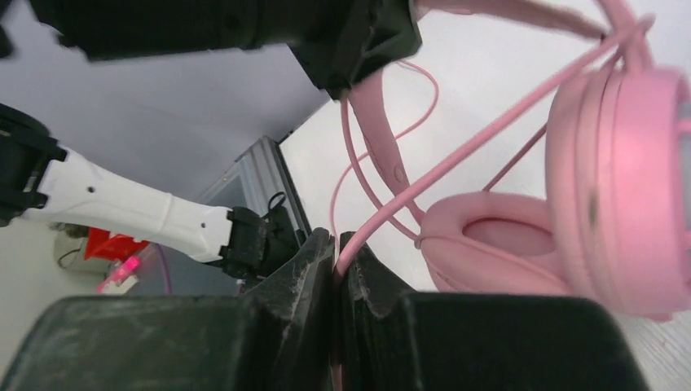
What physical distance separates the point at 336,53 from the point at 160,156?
0.62 metres

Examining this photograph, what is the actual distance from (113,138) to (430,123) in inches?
21.50

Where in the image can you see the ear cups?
(506, 245)

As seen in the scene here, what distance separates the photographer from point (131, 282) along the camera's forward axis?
31.65 inches

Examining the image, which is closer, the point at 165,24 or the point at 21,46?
the point at 165,24

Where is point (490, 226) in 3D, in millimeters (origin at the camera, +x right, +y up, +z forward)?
(98, -21, 232)

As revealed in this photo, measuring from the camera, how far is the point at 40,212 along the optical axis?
0.31 m

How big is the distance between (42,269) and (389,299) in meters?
2.73

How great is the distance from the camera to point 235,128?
695 mm

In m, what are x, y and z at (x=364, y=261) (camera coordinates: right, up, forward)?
(0.006, -0.020, 0.104)

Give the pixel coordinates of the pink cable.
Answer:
(455,155)

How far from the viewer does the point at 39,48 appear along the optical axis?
0.48 meters

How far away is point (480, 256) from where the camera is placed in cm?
19.4

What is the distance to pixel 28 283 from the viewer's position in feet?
6.57

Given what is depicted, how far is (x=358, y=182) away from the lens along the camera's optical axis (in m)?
0.55

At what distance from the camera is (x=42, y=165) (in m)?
0.31

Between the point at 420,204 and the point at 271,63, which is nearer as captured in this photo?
the point at 420,204

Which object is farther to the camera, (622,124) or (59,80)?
(59,80)

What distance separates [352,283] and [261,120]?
2.159 feet
